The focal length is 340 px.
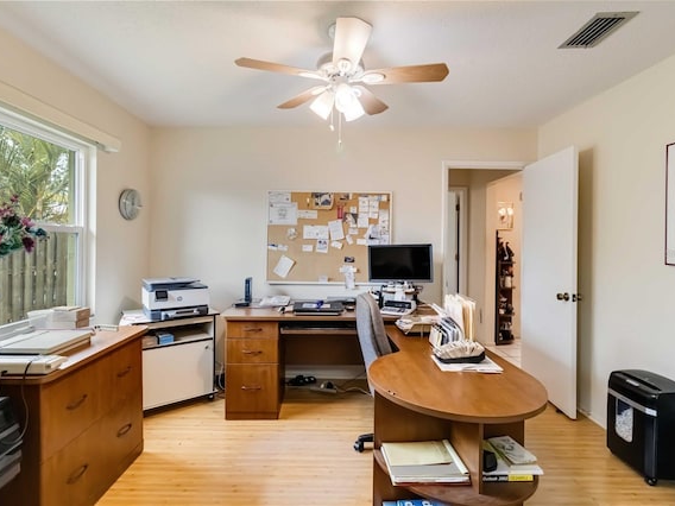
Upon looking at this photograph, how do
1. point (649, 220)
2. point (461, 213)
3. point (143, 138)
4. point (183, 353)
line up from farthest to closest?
point (461, 213) > point (143, 138) > point (183, 353) > point (649, 220)

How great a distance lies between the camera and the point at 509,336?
4713 millimetres

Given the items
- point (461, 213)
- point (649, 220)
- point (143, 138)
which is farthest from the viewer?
point (461, 213)

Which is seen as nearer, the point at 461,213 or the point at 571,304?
the point at 571,304

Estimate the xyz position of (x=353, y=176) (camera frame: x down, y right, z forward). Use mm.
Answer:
(-731, 148, 3245)

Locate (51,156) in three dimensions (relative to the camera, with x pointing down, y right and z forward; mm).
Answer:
(-638, -1885, 2175)

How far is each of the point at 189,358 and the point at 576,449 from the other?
281 cm

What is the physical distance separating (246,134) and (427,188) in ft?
5.93

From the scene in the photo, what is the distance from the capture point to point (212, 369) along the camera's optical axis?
9.09 ft

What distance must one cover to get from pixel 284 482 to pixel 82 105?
9.06 ft

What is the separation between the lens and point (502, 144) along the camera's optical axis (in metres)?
3.29

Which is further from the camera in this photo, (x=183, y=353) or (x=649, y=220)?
(x=183, y=353)

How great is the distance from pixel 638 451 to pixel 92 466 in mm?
2952

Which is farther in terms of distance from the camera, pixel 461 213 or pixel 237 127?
pixel 461 213

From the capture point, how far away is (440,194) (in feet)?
10.7

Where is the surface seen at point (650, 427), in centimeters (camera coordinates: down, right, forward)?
(96, 171, 192)

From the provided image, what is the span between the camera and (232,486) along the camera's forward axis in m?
1.85

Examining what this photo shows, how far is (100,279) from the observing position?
2516mm

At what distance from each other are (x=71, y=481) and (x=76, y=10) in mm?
2195

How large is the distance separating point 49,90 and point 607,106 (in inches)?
147

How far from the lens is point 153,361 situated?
251 centimetres

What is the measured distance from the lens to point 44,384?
1.34 metres

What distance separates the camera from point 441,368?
1534 mm
